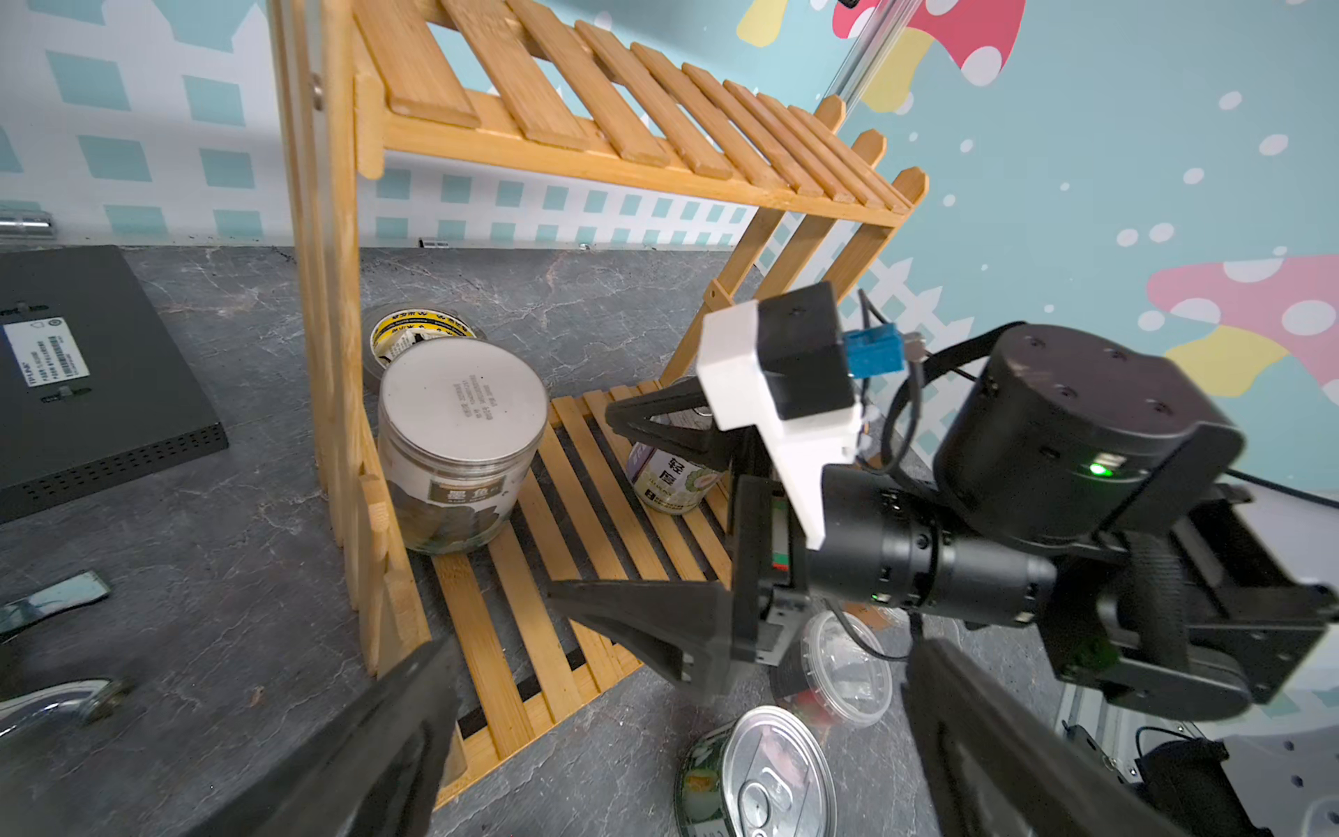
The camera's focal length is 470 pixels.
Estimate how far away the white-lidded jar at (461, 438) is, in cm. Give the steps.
Actual size ≈ 12.2 cm
Endpoints: (457, 551), (466, 338)
Apparent size = √((466 − 457)² + (551 − 338)²) = 213 px
Distance = focal length × actual size / apparent size = 470 × 12.2 / 213 = 26.9 cm
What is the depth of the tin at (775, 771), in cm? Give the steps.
Actual size ≈ 9.1 cm
Endpoints: (678, 771), (829, 771)
Apparent size = 829 − 678 = 151 px
Distance = focal length × actual size / apparent size = 470 × 9.1 / 151 = 28.3 cm
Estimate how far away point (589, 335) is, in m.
0.516
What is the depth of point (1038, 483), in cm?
15.8
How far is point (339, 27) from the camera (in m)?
0.088
